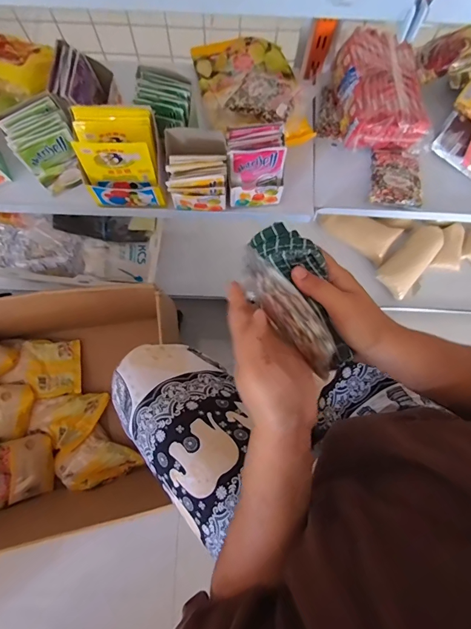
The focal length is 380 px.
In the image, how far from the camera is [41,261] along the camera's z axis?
3.023ft

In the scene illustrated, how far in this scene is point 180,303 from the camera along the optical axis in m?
1.116

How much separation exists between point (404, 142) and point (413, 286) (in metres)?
0.503

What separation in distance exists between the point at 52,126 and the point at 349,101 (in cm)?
43.7

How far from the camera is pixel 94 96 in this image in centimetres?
60.4

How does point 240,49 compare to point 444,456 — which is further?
point 240,49

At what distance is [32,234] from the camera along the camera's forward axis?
92.4 centimetres

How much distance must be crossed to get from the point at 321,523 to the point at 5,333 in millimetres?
880

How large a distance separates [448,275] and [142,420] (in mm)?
911

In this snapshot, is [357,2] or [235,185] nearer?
[357,2]

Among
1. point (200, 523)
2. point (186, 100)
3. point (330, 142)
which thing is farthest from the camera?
point (330, 142)

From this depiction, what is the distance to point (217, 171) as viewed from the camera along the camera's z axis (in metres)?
0.525

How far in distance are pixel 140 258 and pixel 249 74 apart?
48.5cm

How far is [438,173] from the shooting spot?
655mm

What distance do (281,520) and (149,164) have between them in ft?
1.539

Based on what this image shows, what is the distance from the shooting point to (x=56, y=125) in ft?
1.701

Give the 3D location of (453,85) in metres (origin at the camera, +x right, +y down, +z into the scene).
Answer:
(0.371, -0.390, 0.648)

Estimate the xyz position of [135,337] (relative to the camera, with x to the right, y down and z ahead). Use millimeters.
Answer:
(-263, 61, 1001)

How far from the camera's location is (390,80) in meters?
0.583

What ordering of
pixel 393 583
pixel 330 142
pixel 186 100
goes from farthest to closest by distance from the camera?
pixel 330 142
pixel 186 100
pixel 393 583

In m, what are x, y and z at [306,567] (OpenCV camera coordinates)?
(0.052, 0.185, 0.278)

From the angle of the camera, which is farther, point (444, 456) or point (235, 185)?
point (235, 185)

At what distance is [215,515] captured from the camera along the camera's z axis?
473 millimetres
